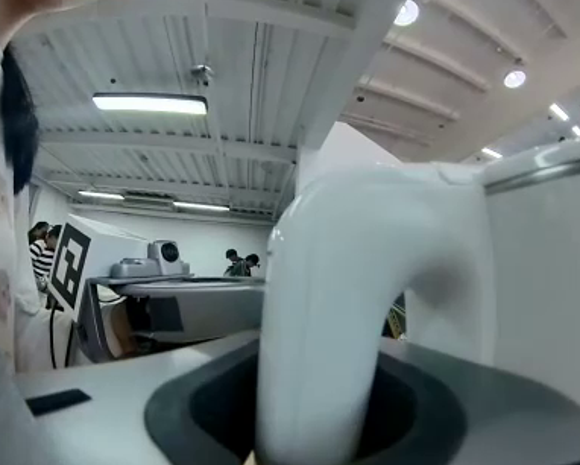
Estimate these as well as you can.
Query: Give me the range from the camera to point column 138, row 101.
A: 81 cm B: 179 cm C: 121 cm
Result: B: 179 cm
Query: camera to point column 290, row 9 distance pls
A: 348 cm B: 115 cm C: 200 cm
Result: B: 115 cm
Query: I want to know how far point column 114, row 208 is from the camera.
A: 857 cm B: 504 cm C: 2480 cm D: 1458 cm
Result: B: 504 cm
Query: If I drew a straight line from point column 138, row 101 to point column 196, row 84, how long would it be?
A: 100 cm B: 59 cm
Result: B: 59 cm
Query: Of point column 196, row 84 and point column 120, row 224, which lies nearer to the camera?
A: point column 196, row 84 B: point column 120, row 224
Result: A: point column 196, row 84
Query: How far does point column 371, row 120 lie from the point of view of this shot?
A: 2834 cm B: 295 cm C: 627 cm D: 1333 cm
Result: C: 627 cm
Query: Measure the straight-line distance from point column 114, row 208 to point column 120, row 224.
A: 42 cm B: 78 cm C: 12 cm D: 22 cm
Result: A: 42 cm
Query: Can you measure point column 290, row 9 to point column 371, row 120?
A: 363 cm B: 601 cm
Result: B: 601 cm
